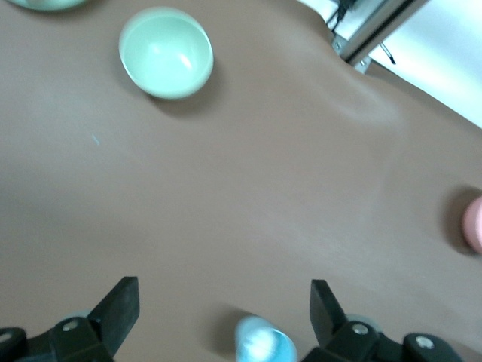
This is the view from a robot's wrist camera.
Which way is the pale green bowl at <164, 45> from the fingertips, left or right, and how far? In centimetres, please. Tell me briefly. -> Around 11.7cm left.
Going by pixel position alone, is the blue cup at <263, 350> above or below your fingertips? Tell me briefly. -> The blue cup at <263, 350> appears below the fingertips in the photo.
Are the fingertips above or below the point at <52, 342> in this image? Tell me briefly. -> In the image, the fingertips are above the point at <52, 342>.
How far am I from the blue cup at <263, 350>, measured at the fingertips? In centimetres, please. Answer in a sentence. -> It's 33.0cm.
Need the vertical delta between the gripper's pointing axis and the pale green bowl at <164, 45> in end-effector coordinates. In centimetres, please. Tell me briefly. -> Looks like 25.8cm up.
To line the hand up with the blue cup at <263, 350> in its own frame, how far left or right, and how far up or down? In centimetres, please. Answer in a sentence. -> Move 4.1cm right and 20.9cm down.
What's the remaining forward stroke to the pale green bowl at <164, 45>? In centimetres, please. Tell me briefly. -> Roughly 32.8cm ahead of the tips.
